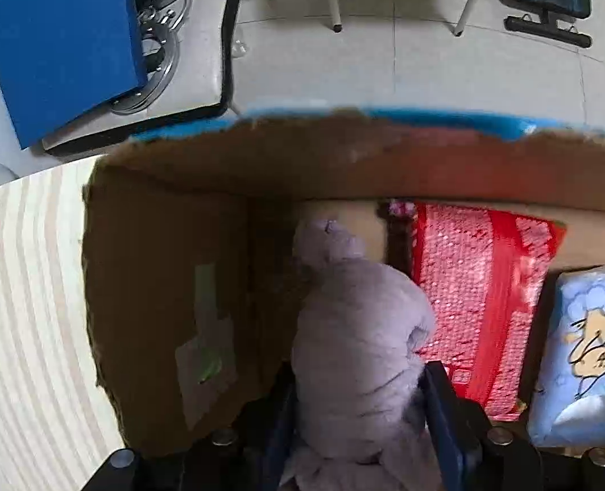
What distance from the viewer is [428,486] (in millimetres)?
86

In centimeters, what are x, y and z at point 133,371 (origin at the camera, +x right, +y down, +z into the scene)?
(-4.3, 3.0, 7.5)

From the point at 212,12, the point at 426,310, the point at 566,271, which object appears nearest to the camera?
the point at 426,310

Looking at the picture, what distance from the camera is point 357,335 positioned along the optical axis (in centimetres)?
10.0

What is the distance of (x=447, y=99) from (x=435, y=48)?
0.15 metres

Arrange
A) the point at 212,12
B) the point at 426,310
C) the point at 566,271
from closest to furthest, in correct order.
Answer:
the point at 426,310
the point at 566,271
the point at 212,12

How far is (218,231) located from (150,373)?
0.192 ft

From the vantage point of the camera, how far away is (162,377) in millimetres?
87

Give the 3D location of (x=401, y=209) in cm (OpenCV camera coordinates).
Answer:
(3.8, -1.4, 13.2)

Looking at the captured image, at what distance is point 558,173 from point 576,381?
115 millimetres

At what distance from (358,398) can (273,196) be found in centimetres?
8.5

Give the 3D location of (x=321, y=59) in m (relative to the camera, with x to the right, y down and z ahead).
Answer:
(0.032, -0.490, 0.827)

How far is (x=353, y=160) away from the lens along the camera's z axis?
0.07 meters

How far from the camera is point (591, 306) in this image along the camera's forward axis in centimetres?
11.3

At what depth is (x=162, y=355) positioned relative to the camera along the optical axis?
89mm

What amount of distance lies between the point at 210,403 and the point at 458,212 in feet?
0.38

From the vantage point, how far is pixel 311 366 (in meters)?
0.10

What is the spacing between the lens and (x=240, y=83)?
87.1 cm

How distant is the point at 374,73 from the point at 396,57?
76mm

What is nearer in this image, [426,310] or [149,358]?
[149,358]

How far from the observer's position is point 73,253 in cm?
19.5

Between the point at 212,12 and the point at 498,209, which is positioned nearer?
the point at 498,209
